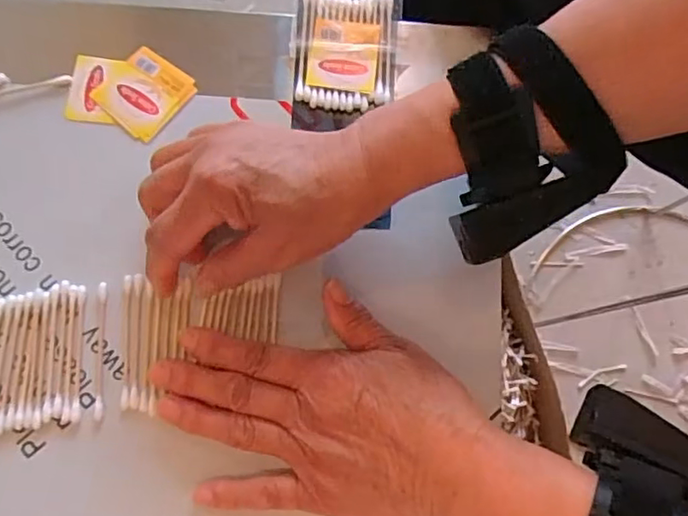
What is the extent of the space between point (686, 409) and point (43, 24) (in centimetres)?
81.4

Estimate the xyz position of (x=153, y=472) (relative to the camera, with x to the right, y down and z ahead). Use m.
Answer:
(-0.100, 0.112, 0.312)

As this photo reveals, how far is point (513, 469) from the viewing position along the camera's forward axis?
25.7 centimetres

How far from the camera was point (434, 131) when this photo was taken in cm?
27.0

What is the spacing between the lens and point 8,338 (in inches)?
12.63

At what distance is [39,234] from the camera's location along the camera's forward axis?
33.4cm

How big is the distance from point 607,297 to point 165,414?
661mm

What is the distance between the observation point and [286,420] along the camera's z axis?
0.297 m

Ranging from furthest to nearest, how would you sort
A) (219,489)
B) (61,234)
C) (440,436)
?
(61,234), (219,489), (440,436)

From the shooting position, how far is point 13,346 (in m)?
0.321

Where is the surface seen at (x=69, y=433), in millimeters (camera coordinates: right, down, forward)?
(-144, 92, 313)

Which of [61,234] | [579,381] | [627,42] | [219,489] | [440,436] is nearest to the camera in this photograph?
[627,42]

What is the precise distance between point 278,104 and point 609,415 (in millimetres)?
245

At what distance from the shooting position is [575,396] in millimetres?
764

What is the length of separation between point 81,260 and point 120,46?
0.133m

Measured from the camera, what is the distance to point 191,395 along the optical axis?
0.306 meters

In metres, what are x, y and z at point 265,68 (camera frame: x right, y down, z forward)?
(-0.047, -0.114, 0.358)

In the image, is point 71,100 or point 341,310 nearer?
point 341,310

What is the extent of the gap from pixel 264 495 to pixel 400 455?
7.4 cm

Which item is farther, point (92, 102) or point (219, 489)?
point (92, 102)

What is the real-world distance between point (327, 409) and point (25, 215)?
0.203m

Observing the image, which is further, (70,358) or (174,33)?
(174,33)

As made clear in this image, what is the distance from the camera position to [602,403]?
287mm
